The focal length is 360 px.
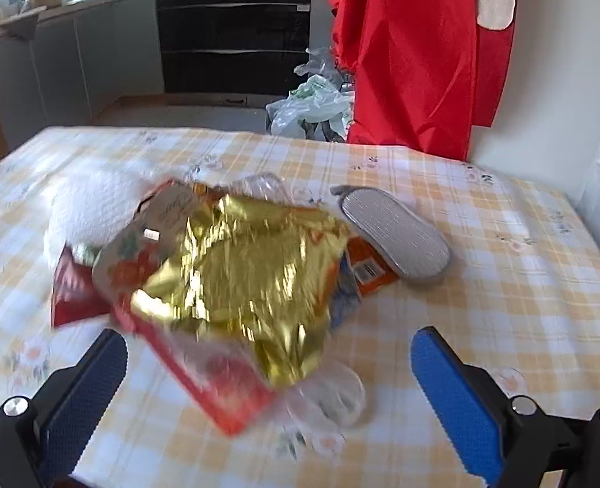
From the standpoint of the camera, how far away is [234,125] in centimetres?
180.7

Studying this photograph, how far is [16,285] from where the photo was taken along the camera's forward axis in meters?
0.334

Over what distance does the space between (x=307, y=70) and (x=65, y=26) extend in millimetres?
1292

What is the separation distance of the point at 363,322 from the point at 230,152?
38.3 centimetres

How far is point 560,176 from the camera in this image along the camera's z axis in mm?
580

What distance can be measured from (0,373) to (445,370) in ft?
1.287

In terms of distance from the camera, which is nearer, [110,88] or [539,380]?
[539,380]

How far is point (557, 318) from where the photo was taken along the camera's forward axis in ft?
1.143

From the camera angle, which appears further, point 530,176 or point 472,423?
point 530,176

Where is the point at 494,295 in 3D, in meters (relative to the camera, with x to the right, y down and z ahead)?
(0.233, 0.062, 0.376)

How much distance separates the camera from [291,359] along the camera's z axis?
0.610ft

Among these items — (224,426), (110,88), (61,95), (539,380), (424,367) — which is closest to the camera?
(424,367)

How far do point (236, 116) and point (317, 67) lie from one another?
674 mm

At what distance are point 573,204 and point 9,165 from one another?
1222 mm

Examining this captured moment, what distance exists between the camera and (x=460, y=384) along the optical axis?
0.279 feet

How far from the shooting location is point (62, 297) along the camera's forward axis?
0.907ft

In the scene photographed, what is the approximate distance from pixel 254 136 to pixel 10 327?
1.697 ft

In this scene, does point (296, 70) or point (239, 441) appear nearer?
point (239, 441)

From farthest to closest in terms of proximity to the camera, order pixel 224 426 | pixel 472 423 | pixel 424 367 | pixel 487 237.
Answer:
pixel 487 237 > pixel 224 426 > pixel 424 367 > pixel 472 423

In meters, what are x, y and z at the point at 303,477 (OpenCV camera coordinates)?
(0.006, 0.179, 0.230)

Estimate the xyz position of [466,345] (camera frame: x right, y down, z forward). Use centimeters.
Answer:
(17.2, 10.4, 32.6)

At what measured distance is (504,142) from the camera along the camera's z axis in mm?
565

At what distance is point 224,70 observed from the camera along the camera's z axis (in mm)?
1886
